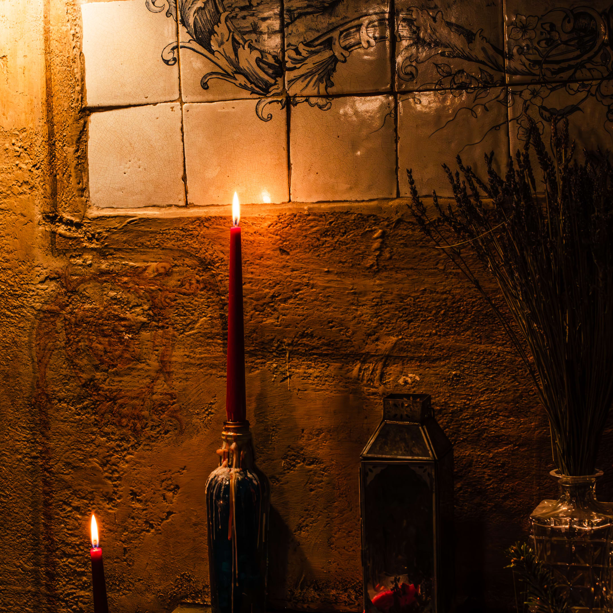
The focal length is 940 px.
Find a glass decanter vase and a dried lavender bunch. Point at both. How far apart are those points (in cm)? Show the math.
Glass decanter vase: pixel (583, 544), depth ≈ 108.6 cm
Dried lavender bunch: pixel (561, 271), depth ≈ 110.6 cm
Difference across the image ≈ 31.9 cm
Depth difference = 110.6 - 108.6 = 2.0 cm
Total distance = √(difference across the image² + depth difference²) = √(31.9² + 2.0²) = 32.0 cm
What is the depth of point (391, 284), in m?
1.274
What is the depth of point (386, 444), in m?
1.137
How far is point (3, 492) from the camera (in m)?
1.376
